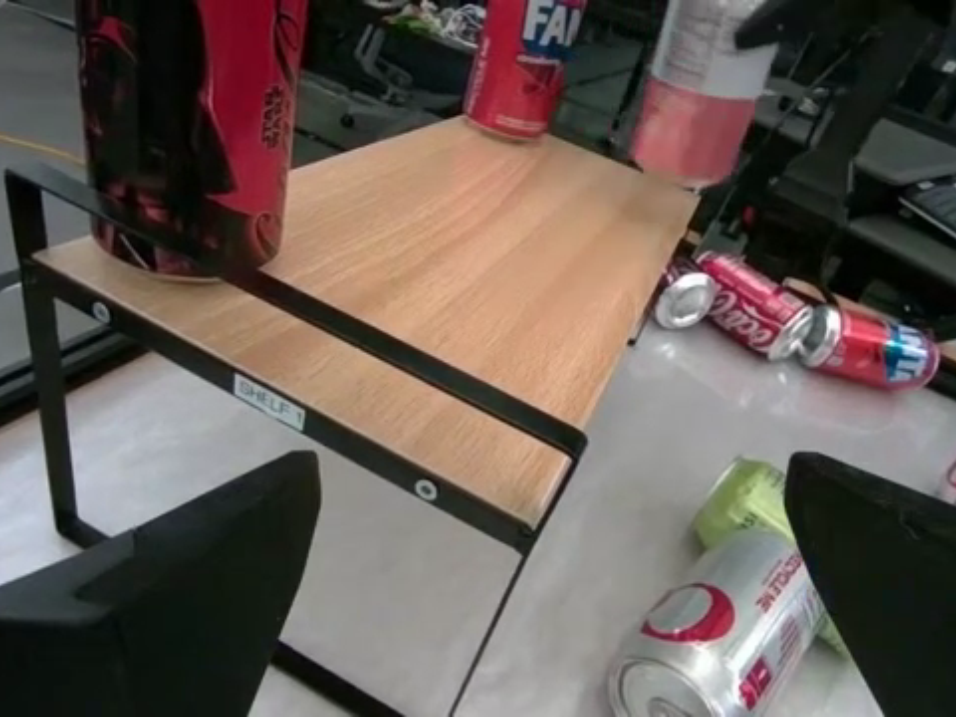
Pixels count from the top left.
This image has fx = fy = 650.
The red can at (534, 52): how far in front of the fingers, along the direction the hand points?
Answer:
Approximately 395 mm
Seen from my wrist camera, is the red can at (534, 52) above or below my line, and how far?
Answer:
107 mm up
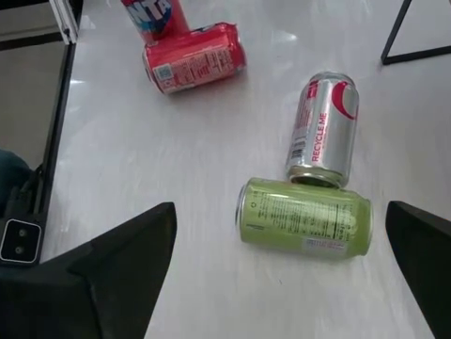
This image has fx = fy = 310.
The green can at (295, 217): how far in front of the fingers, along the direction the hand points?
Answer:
Approximately 144 mm
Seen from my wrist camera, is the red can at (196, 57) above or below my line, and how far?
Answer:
52 mm up
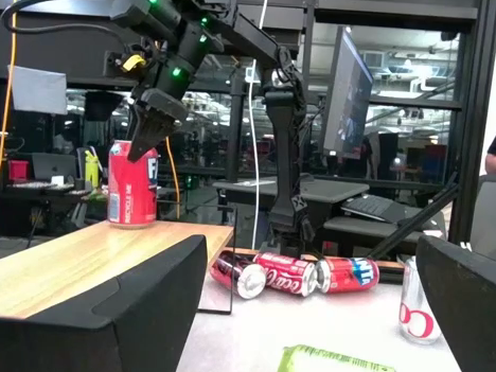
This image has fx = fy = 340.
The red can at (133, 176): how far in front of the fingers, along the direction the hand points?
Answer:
Approximately 359 mm
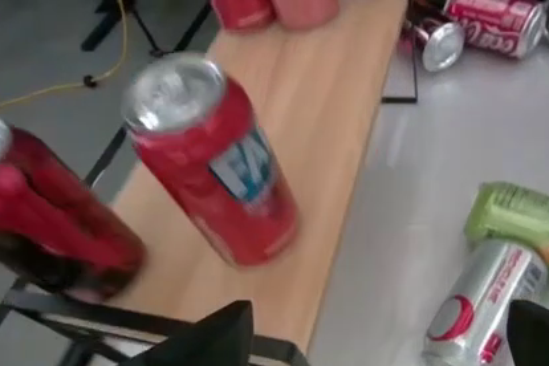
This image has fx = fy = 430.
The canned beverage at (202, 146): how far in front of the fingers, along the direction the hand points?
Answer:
Approximately 106 mm
